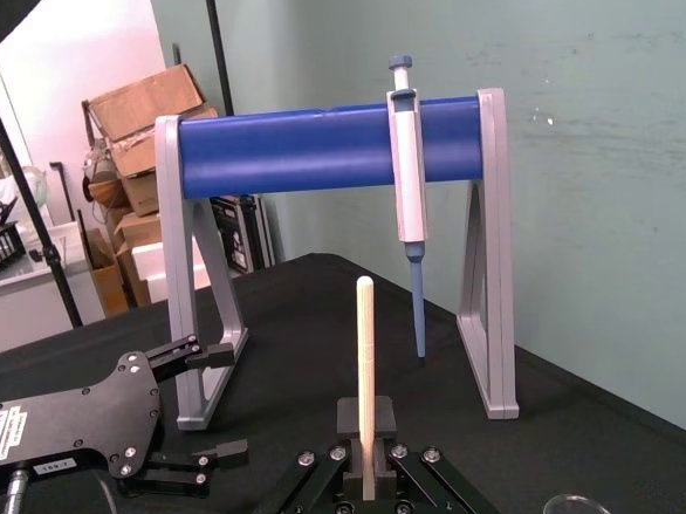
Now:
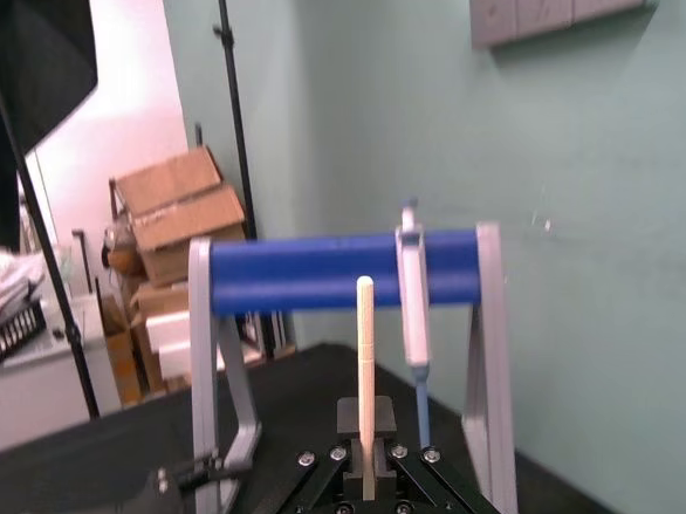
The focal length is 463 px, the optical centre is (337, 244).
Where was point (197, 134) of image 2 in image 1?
[175, 55]
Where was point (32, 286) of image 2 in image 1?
[5, 210]
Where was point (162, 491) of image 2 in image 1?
[133, 371]
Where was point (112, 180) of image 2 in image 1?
[85, 102]
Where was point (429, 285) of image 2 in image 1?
[425, 157]
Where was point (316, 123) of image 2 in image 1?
[301, 30]
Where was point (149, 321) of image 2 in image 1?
[135, 249]
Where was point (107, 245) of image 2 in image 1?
[86, 174]
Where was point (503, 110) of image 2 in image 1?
out of view
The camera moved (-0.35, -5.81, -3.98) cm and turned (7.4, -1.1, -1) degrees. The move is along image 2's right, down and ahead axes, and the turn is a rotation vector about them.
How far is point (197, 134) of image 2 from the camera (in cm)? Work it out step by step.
In image 1: (175, 55)
Lens distortion: small
With the camera's turn undone = (175, 55) rotated by (-7.4, 1.1, 1) degrees = (194, 120)
Shift in y = 120 - 134 = -14 px
Pixels from centre = 120 - 244 = -124 px
Depth = (focal length * move down - pixels from centre * move ahead) / shift = (463 * (-5.81) - (-124) * (-3.98)) / (-14) = (-2690.03 - 493.52) / (-14) = -3183.55 / (-14) = 227.4 cm
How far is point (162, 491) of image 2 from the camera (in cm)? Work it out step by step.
In image 1: (133, 371)
Lens distortion: small
With the camera's turn undone = (133, 371) rotated by (-7.4, 1.1, 1) degrees = (132, 433)
Shift in y = 433 - 491 = -58 px
Pixels from centre = 433 - 244 = 189 px
Depth = (focal length * move down - pixels from centre * move ahead) / shift = (463 * (-5.81) - 189 * (-3.98)) / (-58) = (-2690.03 - (-752.22)) / (-58) = -1937.81 / (-58) = 33.4 cm
